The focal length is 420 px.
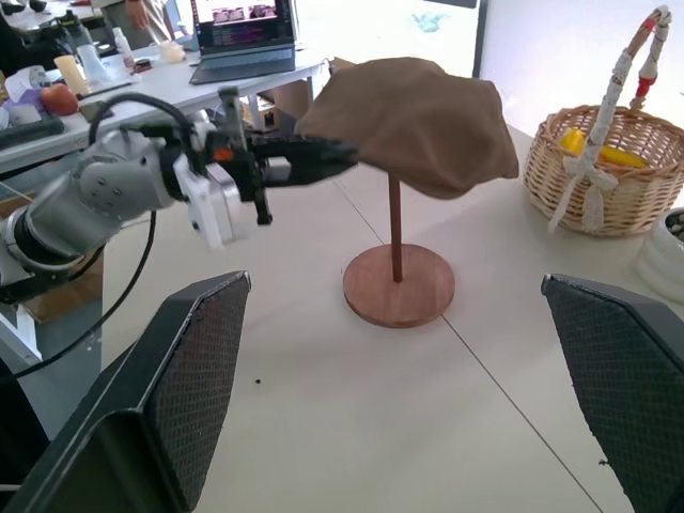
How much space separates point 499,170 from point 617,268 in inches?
9.46

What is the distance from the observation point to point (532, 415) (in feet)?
1.28

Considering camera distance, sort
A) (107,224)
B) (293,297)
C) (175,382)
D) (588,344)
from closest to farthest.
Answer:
1. (175,382)
2. (588,344)
3. (107,224)
4. (293,297)

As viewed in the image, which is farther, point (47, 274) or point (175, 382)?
point (47, 274)

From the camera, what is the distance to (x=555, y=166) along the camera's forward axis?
0.56m

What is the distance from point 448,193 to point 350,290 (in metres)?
0.19

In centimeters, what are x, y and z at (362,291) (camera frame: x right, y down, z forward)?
(3.2, 4.3, 51.9)

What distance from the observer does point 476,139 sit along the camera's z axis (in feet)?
1.25

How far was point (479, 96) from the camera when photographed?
0.40m

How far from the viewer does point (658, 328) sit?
68 mm

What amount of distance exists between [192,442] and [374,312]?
0.43m

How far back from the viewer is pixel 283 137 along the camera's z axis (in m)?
0.35

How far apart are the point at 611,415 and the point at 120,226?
35.9 centimetres

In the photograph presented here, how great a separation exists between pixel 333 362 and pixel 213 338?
0.39 metres

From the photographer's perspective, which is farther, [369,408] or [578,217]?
[578,217]

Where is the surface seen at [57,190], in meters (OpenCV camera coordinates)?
(-0.216, -0.051, 0.323)

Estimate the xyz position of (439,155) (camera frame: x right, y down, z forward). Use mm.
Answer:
(92, -90, 378)

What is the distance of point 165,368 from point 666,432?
0.08 meters

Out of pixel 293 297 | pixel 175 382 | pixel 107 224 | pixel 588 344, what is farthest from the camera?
pixel 293 297

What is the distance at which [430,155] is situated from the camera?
36.8 centimetres

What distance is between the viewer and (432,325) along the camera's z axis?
1.578ft

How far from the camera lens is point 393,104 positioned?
1.243ft

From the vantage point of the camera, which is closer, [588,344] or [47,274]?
[588,344]
